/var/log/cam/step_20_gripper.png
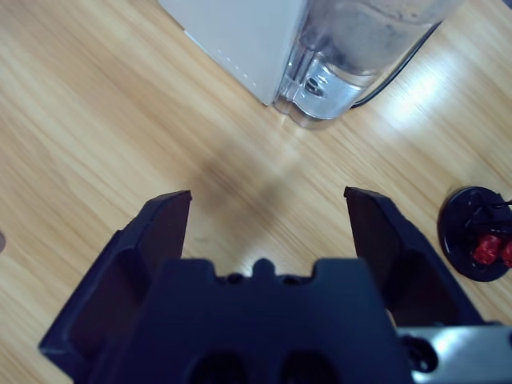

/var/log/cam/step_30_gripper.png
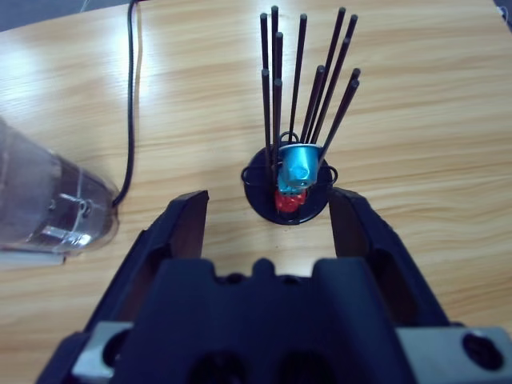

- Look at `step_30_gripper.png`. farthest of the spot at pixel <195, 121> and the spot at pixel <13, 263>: The spot at pixel <195, 121>.
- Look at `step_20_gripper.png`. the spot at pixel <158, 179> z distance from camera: 235 millimeters.
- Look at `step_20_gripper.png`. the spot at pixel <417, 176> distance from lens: 279 millimeters.
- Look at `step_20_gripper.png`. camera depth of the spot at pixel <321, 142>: 266 millimeters.
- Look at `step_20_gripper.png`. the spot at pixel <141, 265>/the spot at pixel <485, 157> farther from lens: The spot at pixel <485, 157>.
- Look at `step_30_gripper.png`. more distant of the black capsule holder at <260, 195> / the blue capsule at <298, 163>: The black capsule holder.
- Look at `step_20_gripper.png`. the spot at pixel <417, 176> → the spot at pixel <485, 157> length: 106 millimeters.
